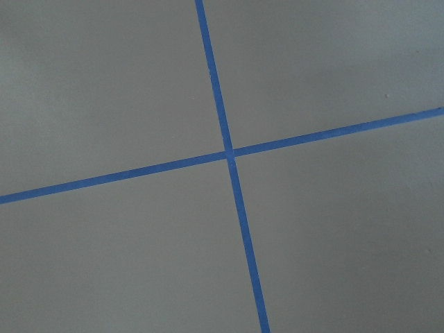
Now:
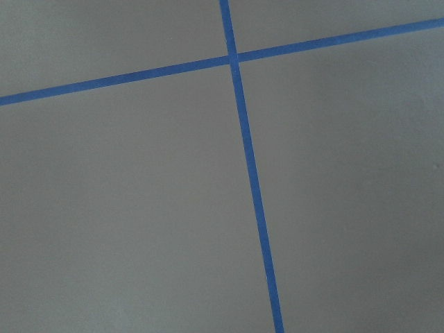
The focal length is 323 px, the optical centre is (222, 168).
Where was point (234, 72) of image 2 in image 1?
[230, 166]
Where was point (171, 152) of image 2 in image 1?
[172, 242]
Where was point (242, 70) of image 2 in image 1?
[238, 164]
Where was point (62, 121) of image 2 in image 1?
[70, 215]
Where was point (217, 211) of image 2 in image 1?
[218, 300]
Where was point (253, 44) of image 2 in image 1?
[248, 140]
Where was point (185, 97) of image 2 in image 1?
[186, 190]
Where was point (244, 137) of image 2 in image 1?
[242, 226]
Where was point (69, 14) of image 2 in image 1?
[80, 117]
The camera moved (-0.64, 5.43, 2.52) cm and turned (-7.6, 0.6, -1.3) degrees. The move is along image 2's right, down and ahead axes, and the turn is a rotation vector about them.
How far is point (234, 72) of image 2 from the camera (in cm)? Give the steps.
Match in image 1: (230, 166)
Lens distortion: small
Corrected for the turn = (230, 166) rotated by (7.6, -0.6, 1.3) degrees = (227, 123)
Disparity in y = 123 - 72 = 51 px
Pixels from centre = 123 - 168 = -45 px
Depth = (focal length * move down - pixels from centre * move ahead) / disparity = (323 * 5.43 - (-45) * 2.52) / 51 = (1753.89 - (-113.4)) / 51 = 1867.29 / 51 = 36.6 cm
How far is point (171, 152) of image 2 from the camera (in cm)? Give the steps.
Match in image 1: (172, 242)
Lens distortion: small
Corrected for the turn = (172, 242) rotated by (7.6, -0.6, 1.3) degrees = (168, 197)
Disparity in y = 197 - 152 = 45 px
Pixels from centre = 197 - 168 = 29 px
Depth = (focal length * move down - pixels from centre * move ahead) / disparity = (323 * 5.43 - 29 * 2.52) / 45 = (1753.89 - 73.08) / 45 = 1680.81 / 45 = 37.4 cm
